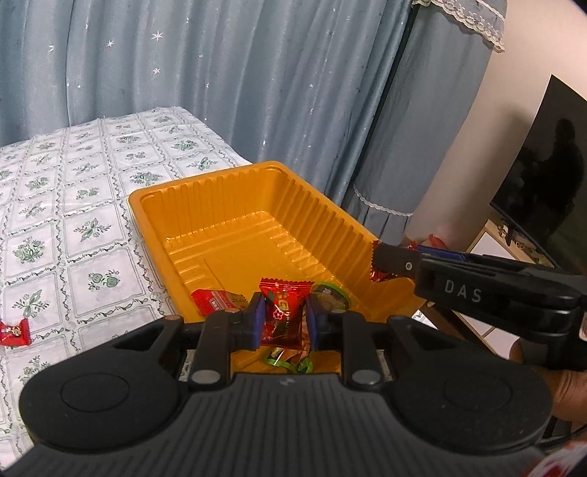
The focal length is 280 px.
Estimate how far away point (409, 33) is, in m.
0.870
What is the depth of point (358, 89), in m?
1.089
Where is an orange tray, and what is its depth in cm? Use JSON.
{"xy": [234, 205], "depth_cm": 36.0}
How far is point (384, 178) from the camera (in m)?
1.173
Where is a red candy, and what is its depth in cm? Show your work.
Position in the image: (284, 312)
Opposite edges: (277, 346), (287, 280)
Span in the image = sqrt((287 - 277)^2 + (346 - 280)^2) = 67 px
Actual span ≈ 3.8 cm
Depth = focal length * actual span / span in the image = 280 * 3.8 / 67 = 15.9 cm
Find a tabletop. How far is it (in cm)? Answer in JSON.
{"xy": [73, 205], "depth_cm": 31.0}
